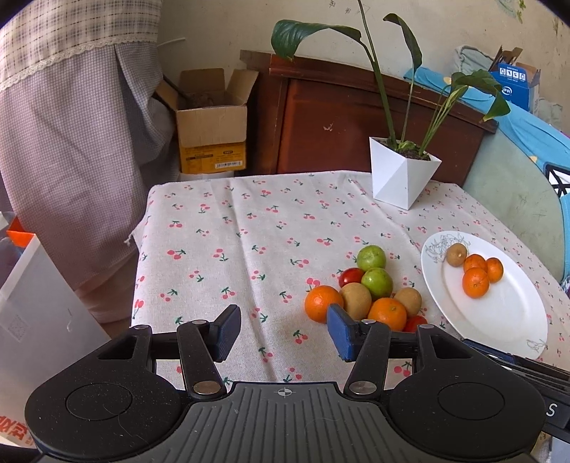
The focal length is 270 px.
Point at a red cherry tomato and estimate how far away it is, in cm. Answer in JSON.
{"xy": [351, 275], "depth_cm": 22.7}
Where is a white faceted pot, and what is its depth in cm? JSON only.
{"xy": [398, 177], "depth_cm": 33.7}
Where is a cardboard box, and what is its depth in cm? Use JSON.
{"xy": [210, 111], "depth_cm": 40.9}
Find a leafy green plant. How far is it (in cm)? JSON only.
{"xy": [289, 32], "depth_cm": 19.2}
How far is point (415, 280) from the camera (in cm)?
25.6
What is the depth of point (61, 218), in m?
0.316
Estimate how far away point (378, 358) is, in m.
0.073
